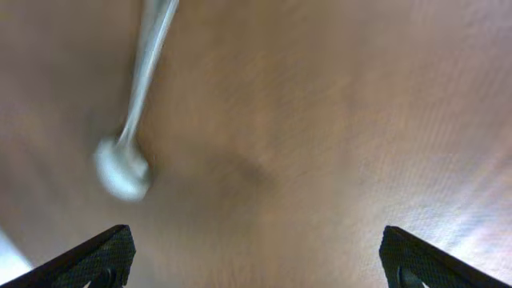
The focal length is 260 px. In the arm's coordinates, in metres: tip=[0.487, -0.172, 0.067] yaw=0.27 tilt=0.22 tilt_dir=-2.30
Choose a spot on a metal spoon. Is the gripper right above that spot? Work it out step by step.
Metal spoon: at (122, 163)
Spot straight below the gripper: (276, 140)
Gap right in the image ~ -0.106 m
Gap up in the image ~ -0.027 m
Image right, in the arm's axes = (cos(yaw), sin(yaw)) = (cos(0.27), sin(0.27)) = (0.964, 0.267)
Image up, in the arm's axes = (-sin(yaw), cos(yaw)) = (-0.267, 0.964)
Move = gap right * image right + gap up * image up = -0.106 * (0.964, 0.267) + (-0.027) * (-0.267, 0.964) = (-0.095, -0.054) m
New position = tip + move = (0.487, -0.172) + (-0.095, -0.054) = (0.392, -0.226) m
Length of the move = sqrt((-0.095)**2 + (-0.054)**2) = 0.109 m
Lined up (within 0.02 m)? 0.109 >= 0.02, so no
